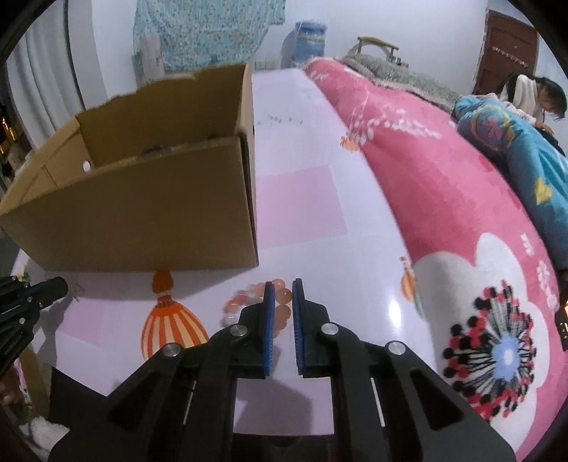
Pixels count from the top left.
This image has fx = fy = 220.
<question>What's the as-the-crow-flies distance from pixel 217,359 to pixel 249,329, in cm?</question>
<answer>approx 2.0 centimetres</answer>
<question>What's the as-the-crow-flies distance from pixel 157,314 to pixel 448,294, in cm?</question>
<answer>approx 23.5 centimetres</answer>
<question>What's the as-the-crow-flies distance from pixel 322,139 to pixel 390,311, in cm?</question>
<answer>approx 22.7 centimetres</answer>
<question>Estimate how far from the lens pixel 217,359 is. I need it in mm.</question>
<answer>Maybe 62 millimetres.</answer>
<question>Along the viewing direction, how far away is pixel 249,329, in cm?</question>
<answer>Its depth is about 7.9 centimetres.</answer>
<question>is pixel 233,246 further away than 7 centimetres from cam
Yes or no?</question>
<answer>Yes</answer>
